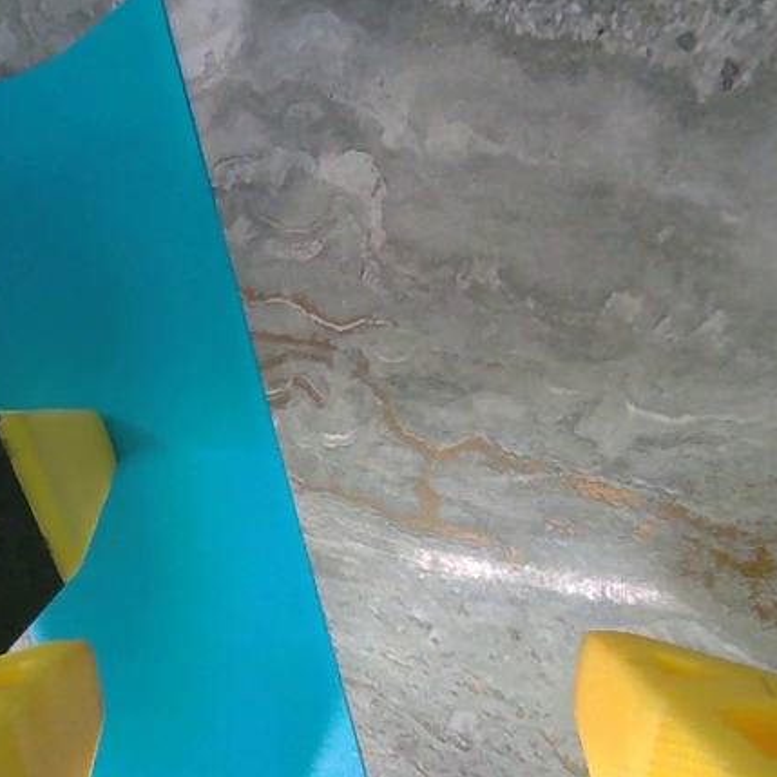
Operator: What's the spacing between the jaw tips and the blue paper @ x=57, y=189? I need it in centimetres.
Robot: about 13.0 centimetres
